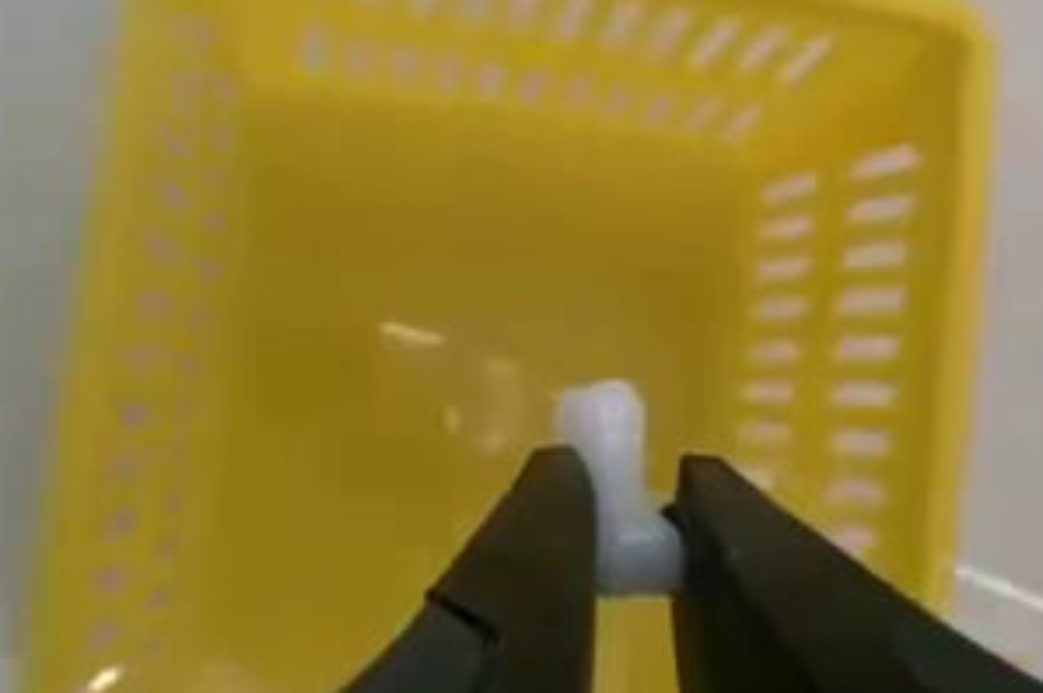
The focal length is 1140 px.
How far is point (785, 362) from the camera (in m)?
0.189
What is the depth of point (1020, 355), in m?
0.220
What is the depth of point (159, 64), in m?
0.133
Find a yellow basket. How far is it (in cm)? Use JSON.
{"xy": [537, 148], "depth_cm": 19.6}
